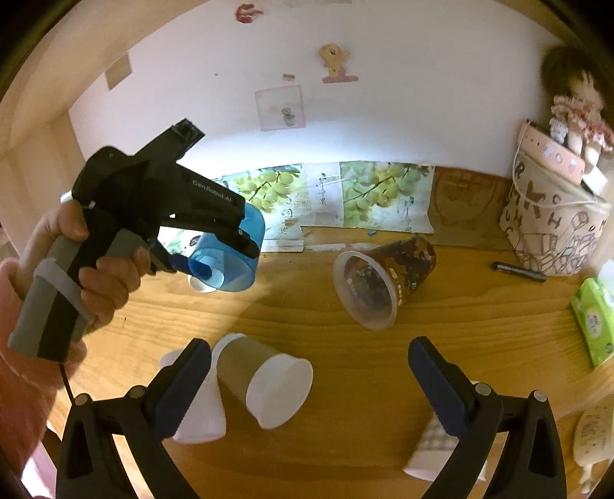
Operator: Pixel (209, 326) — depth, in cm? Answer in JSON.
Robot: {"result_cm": 28.8}
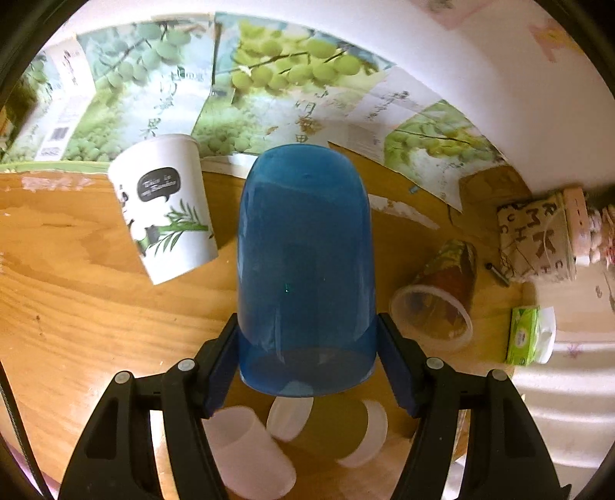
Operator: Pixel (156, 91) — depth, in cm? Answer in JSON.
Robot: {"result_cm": 16.2}
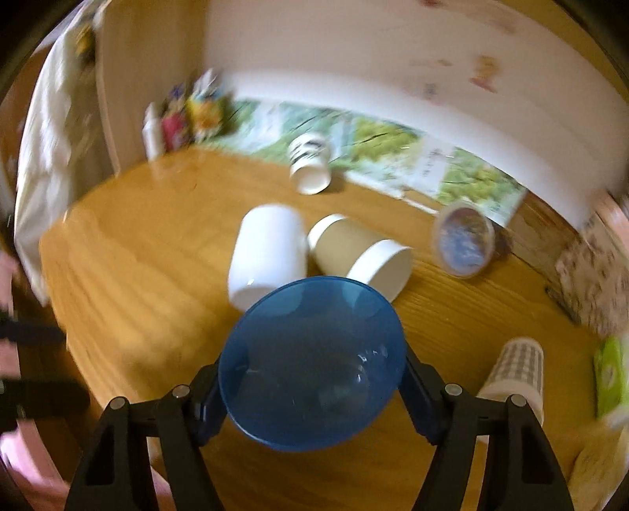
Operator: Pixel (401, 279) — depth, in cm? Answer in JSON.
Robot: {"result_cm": 20.3}
